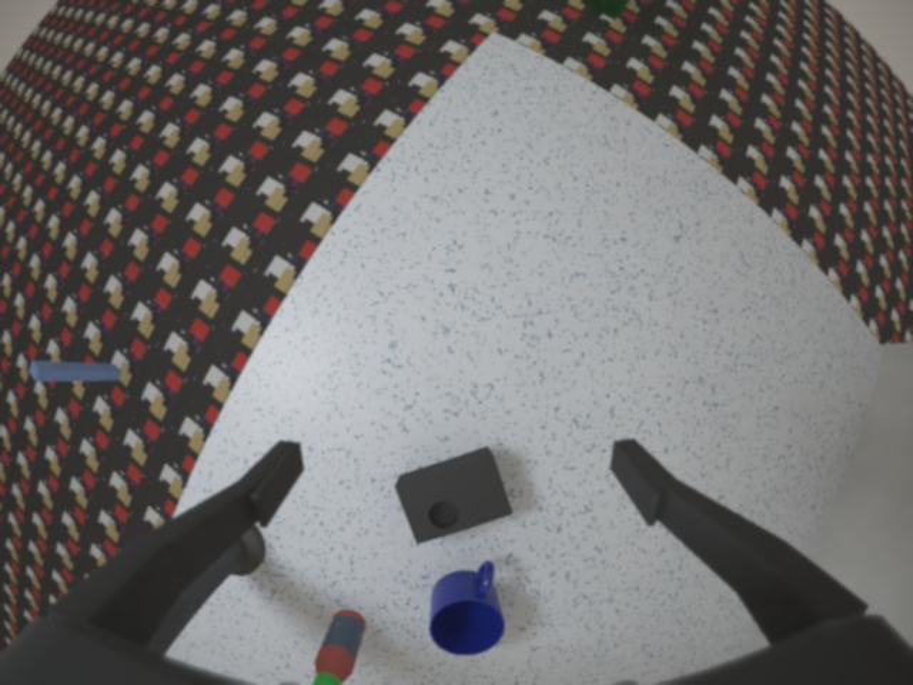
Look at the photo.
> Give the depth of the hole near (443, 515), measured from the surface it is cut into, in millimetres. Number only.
15
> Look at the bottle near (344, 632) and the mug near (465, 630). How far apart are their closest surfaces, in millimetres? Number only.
93
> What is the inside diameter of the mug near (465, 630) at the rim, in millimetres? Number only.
81
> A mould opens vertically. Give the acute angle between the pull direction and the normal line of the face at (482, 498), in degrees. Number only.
0
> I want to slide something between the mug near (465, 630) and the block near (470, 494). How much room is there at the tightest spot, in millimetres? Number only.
54
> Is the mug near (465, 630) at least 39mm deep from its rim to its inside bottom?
Yes.
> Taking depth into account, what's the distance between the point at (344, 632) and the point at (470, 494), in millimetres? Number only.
237
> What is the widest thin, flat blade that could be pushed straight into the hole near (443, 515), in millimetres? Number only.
32
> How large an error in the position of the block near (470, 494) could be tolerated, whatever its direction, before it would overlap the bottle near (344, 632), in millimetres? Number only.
154
